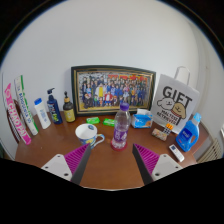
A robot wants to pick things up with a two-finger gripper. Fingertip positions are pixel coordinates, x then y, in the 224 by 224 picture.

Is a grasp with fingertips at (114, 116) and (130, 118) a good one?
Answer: No

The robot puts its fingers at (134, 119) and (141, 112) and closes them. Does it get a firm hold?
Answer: No

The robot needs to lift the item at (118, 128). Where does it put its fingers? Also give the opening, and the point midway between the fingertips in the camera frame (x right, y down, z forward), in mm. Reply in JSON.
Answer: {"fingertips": [[114, 111], [132, 114]], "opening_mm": 64, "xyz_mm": [38, 6, 298]}

